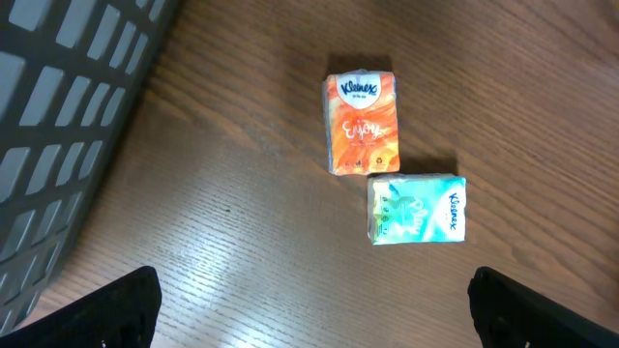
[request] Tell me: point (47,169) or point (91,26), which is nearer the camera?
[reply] Looks like point (91,26).
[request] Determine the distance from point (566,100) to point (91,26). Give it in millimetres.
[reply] roughly 349 mm
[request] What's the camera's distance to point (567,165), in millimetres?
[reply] Roughly 279 mm from the viewpoint.
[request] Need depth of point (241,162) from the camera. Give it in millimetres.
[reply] The camera is 255 mm from point (241,162).
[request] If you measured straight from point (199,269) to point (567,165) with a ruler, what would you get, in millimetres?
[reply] It's about 335 mm.
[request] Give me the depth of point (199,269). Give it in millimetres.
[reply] Roughly 260 mm from the viewpoint.
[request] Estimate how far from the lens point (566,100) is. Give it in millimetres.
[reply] I'd estimate 273 mm.
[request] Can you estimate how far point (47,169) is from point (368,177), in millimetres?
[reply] It's about 211 mm.
